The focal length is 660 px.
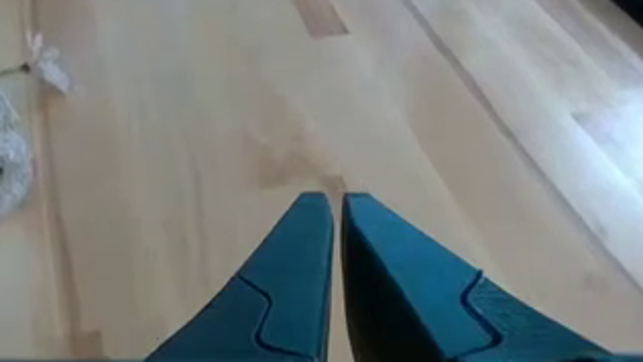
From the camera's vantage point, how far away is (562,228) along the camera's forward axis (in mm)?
293

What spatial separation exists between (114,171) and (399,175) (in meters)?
0.125

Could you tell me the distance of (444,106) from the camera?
1.101 feet

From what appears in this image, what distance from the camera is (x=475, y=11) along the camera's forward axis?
1.308 feet

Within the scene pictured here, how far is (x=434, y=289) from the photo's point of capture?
0.242 feet

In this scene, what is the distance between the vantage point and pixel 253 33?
1.163 feet

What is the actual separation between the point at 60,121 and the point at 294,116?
0.354ft

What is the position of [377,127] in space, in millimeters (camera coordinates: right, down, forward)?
(26, -26, 319)

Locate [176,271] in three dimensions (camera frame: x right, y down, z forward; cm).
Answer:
(-5.5, 3.4, 25.1)

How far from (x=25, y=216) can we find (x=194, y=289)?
75 millimetres

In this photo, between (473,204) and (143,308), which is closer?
(143,308)

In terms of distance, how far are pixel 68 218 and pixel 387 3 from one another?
22.8 centimetres

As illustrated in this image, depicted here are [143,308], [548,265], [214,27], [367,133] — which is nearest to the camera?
[143,308]

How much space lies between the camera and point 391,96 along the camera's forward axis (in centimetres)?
33.5

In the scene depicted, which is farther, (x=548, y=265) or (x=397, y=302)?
(x=548, y=265)

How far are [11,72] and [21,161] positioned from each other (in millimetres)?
68

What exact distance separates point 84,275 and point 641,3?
36.1cm

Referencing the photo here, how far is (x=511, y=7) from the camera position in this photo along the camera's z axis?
405 millimetres

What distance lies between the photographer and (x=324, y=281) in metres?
0.076

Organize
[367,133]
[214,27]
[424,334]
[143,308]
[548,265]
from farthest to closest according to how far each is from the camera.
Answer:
1. [214,27]
2. [367,133]
3. [548,265]
4. [143,308]
5. [424,334]

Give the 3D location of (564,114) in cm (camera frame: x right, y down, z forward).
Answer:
(12.4, -3.4, 34.3)

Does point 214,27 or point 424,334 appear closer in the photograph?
point 424,334

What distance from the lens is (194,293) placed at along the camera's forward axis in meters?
0.246
